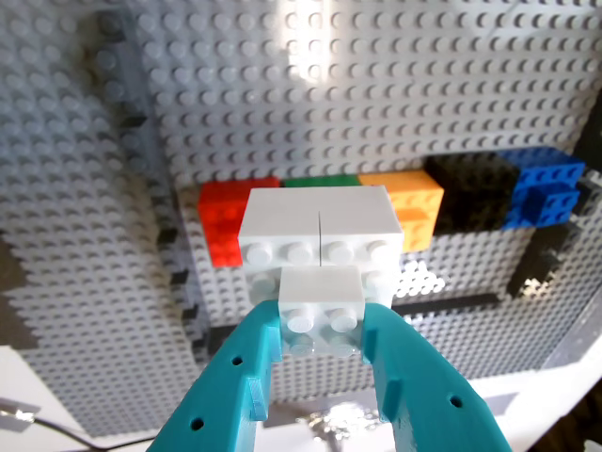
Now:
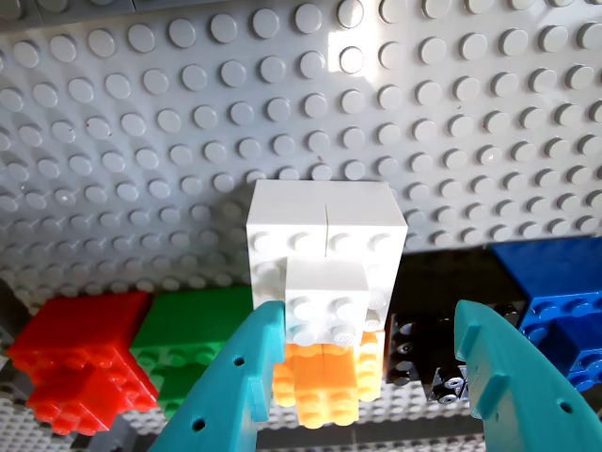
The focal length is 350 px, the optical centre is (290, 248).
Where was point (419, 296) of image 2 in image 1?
[460, 171]
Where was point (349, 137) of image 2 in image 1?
[432, 66]
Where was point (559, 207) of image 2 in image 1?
[531, 124]
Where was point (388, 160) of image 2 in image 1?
[449, 84]
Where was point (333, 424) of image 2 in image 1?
hidden
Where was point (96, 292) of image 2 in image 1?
[239, 177]
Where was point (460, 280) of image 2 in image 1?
[480, 165]
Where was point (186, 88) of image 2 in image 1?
[350, 26]
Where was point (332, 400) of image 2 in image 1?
[414, 230]
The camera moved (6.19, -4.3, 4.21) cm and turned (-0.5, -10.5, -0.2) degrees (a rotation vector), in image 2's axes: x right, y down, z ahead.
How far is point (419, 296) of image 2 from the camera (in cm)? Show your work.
In image 1: (460, 171)
Lens distortion: small
Without the rotation = (460, 171) rotated by (0.5, 10.5, 0.2) degrees = (549, 159)
Parallax in y = 159 − 296 = -137 px
Pixels from centre = 159 − 248 = -89 px
Depth = (focal length × move down − pixels from centre × move ahead) ÷ parallax = (350 × (-4.3) − (-89) × 4.21) ÷ (-137) = (-1505 − (-374.69)) ÷ (-137) = -1130.31 ÷ (-137) = 8.3 cm
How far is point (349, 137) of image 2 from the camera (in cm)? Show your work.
In image 1: (432, 66)
Lens distortion: small
Without the rotation = (432, 66) rotated by (0.5, 10.5, 0.2) degrees = (515, 44)
Parallax in x = 515 − 349 = 166 px
Pixels from centre = 515 − 290 = 225 px
Depth = (focal length × move right − pixels from centre × move ahead) ÷ parallax = (350 × 6.19 − 225 × 4.21) ÷ 166 = (2166.5 − 947.25) ÷ 166 = 1219.25 ÷ 166 = 7.3 cm
